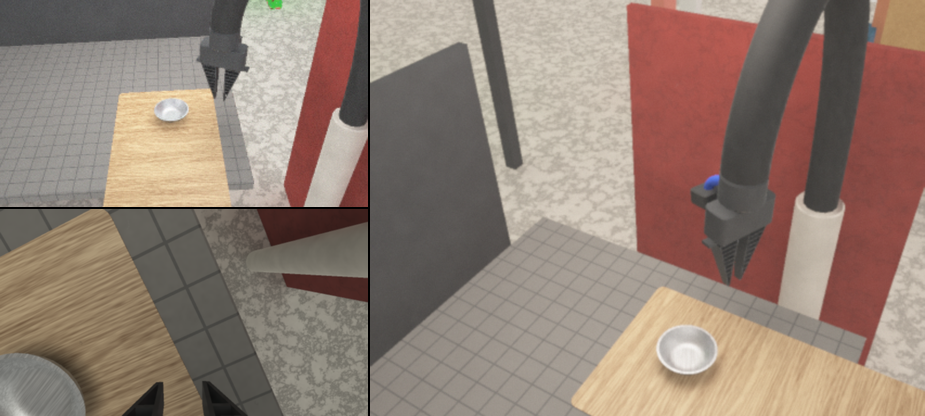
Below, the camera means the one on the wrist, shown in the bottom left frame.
<question>Is the bowl leftward or rightward of the gripper?</question>
<answer>left</answer>
<question>Along the line the hand is pointing, how far ahead of the fingertips does the bowl lie? (Unit: meters)</question>
<answer>0.063</answer>
